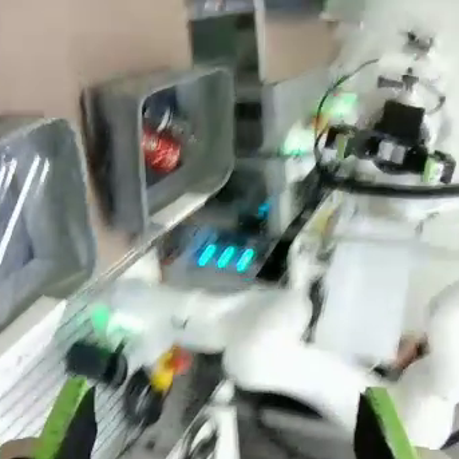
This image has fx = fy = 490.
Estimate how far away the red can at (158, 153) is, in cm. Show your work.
Actual size ≈ 6.3 cm
Opposite edges: (154, 169), (165, 134)
Apparent size = sqrt((165 - 154)^2 + (169 - 134)^2) = 37 px
Distance = focal length * actual size / apparent size = 490 * 6.3 / 37 = 83.4 cm
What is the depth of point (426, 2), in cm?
250.1
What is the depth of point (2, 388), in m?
0.782
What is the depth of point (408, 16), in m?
2.609
